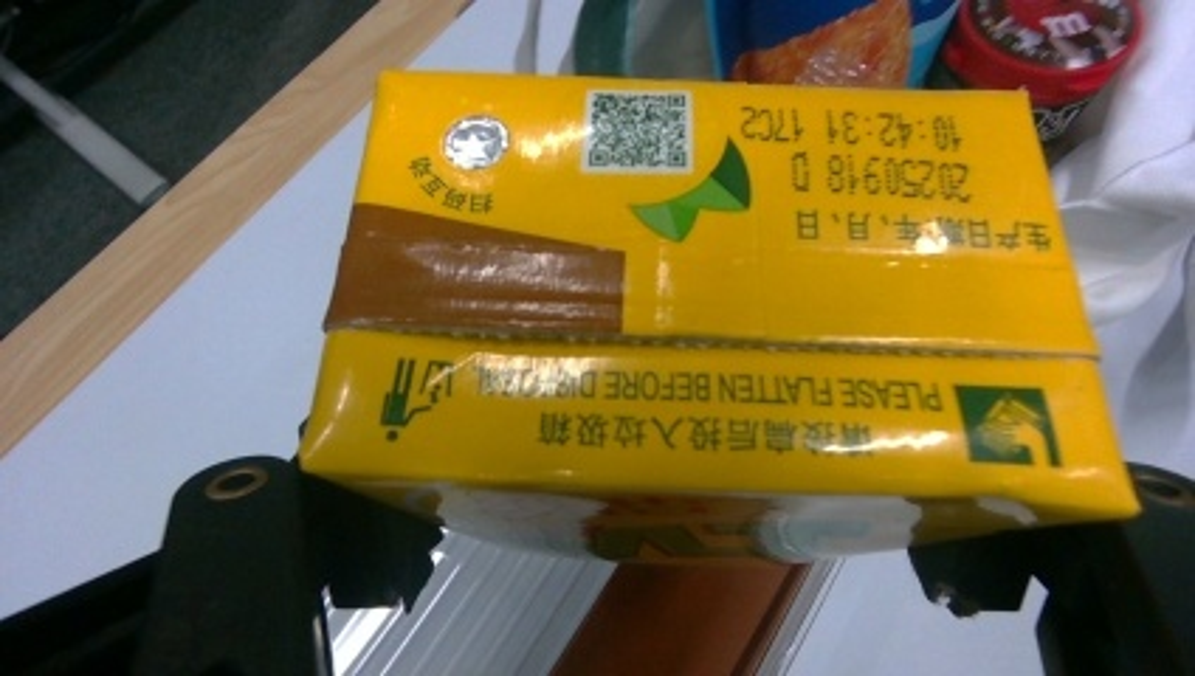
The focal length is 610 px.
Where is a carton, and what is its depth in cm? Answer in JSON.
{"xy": [706, 283], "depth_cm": 6.8}
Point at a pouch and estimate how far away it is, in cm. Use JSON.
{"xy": [830, 35], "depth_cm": 21.1}
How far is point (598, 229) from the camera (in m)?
0.070
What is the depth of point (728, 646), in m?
0.172
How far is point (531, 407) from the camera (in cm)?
6.4
